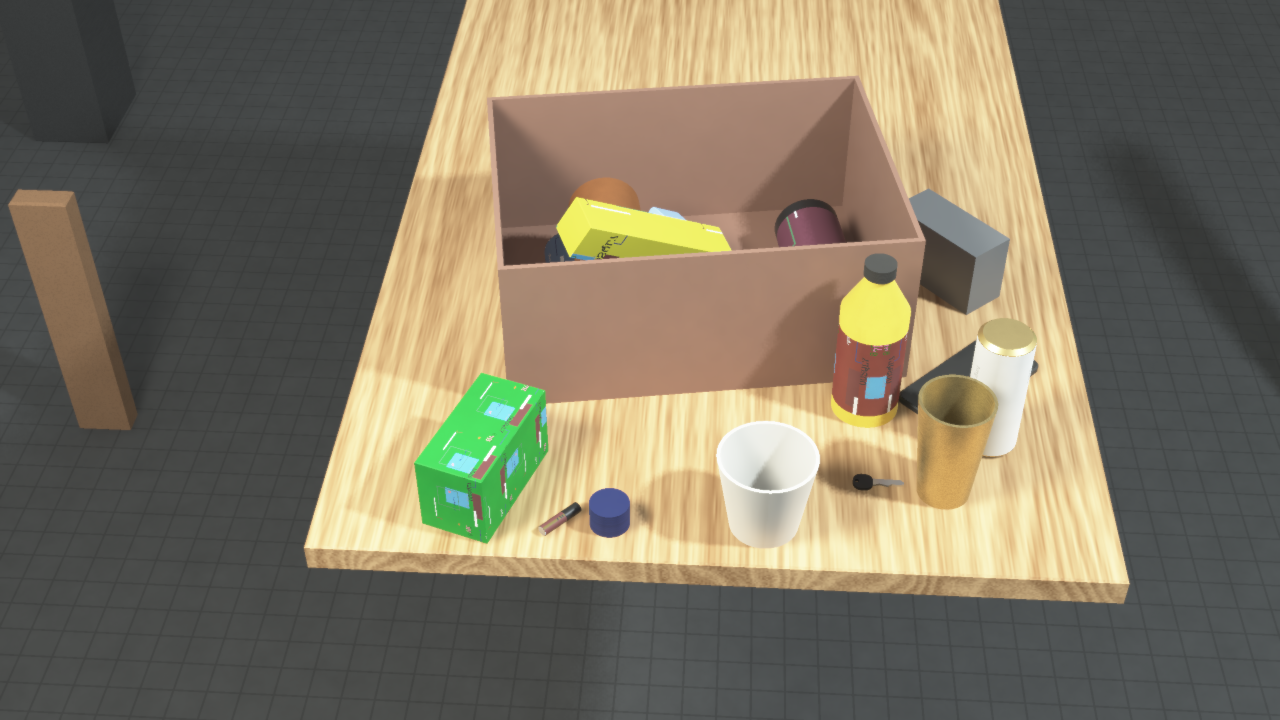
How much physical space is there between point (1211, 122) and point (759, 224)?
2198 millimetres

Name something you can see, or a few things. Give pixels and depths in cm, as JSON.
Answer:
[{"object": "cylinder", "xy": [609, 512], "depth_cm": 142.2}, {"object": "box", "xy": [631, 233], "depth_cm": 151.0}]

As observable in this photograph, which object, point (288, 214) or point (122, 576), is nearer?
point (122, 576)

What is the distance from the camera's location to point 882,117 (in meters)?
1.965

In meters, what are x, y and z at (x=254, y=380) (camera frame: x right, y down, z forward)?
(-0.717, 0.038, 2.958)

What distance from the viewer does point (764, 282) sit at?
1.500m

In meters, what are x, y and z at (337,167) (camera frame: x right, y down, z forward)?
(-0.664, -0.422, 3.490)

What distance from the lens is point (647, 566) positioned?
4.652 feet

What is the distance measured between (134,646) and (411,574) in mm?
442

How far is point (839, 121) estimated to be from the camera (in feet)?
5.719

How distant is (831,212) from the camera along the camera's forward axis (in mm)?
1704

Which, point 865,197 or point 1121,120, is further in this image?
point 1121,120

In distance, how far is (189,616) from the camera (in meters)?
2.531

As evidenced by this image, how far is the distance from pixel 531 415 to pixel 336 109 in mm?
2383

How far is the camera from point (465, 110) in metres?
1.981

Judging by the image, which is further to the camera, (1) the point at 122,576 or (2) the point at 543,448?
(1) the point at 122,576

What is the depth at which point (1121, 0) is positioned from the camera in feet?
13.284

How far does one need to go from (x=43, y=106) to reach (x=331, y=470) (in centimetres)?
234.8
